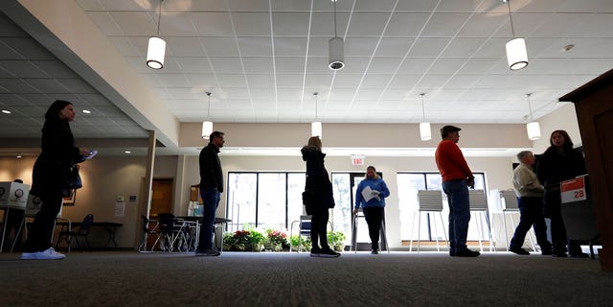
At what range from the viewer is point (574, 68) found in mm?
5715

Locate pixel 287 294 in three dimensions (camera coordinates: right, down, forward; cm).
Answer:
(-5, 37, 93)

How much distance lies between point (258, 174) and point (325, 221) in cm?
564

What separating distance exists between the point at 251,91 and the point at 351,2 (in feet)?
9.81

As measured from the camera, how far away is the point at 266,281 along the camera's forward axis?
1231 mm

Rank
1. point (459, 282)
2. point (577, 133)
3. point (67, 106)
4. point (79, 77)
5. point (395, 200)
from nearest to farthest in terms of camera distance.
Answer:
point (459, 282)
point (67, 106)
point (79, 77)
point (577, 133)
point (395, 200)

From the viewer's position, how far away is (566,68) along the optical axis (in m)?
5.71

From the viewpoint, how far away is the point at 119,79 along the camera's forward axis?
5.12m

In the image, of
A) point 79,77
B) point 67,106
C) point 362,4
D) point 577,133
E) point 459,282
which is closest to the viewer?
point 459,282

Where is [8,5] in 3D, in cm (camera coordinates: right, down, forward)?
(-264, -131, 316)

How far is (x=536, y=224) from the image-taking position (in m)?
3.86

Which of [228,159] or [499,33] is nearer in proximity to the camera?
[499,33]

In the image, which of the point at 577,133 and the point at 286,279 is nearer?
the point at 286,279

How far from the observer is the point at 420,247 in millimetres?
8211

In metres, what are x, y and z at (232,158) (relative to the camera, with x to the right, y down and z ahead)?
(-1.83, 0.13, 8.80)

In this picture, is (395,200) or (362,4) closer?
(362,4)

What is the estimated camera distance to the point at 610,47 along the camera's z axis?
5.08 m

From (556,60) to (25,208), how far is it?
27.7 feet

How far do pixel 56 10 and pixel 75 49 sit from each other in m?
0.48

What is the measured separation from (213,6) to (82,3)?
145 cm

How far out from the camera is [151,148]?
6824mm

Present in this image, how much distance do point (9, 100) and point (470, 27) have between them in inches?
283

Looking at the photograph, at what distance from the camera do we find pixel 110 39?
187 inches
